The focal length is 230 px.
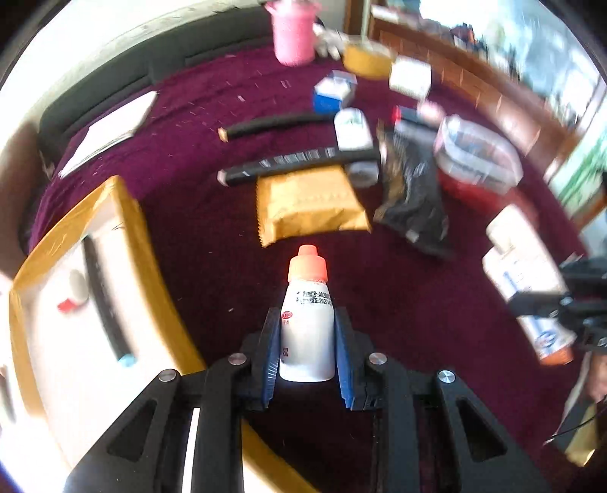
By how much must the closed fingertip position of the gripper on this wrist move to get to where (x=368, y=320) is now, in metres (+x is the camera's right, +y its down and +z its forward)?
(0.042, 0.008, 0.016)

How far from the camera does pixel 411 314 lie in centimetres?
14.8

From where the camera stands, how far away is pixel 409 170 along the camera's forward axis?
16.5cm

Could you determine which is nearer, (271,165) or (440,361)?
(440,361)

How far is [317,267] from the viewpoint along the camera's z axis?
119 millimetres

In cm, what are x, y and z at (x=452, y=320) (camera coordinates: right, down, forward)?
(11.2, 4.9, 14.6)

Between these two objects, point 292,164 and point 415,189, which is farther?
point 292,164

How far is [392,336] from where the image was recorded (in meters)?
0.142

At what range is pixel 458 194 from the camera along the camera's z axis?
0.192 metres

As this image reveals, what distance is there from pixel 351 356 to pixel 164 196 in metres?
0.209

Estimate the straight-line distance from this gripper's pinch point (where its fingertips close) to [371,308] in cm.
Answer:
5.0

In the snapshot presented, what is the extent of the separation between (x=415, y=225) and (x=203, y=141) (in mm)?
233

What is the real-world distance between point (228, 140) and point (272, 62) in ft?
0.959

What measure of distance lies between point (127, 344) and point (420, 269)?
228mm

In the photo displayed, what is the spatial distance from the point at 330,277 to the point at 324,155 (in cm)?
9.6

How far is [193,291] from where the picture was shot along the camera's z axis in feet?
0.496

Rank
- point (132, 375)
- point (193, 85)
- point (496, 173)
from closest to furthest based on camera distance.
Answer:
point (132, 375) < point (496, 173) < point (193, 85)

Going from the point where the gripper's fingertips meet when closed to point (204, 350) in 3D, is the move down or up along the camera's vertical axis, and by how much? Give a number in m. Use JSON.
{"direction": "down", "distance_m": 0.027}

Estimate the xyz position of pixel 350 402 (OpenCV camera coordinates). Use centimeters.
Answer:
(1.5, 4.8, 6.4)

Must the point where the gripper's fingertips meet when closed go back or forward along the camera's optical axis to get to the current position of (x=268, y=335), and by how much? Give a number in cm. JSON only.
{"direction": "back", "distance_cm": 3.9}

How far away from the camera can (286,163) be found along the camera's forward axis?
0.176m

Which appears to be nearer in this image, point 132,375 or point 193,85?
point 132,375

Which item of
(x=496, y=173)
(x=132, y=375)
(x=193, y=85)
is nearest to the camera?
(x=132, y=375)

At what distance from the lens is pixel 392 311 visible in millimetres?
150

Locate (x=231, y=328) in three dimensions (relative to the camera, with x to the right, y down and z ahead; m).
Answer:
(-0.047, 0.047, 0.142)

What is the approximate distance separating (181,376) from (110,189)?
0.572 ft

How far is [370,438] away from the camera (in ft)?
0.365
